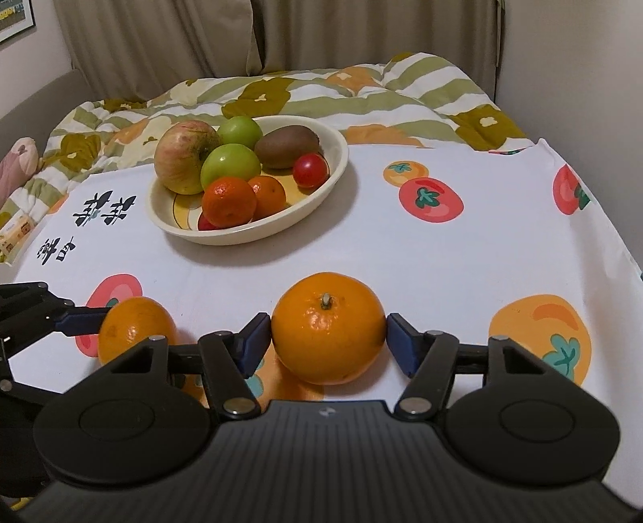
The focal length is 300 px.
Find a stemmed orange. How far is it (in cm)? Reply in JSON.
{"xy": [327, 328], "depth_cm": 11.8}
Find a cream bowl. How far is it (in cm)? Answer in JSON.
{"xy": [321, 196], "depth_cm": 23.1}
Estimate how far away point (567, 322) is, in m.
0.159
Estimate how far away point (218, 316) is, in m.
0.196
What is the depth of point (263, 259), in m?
0.227
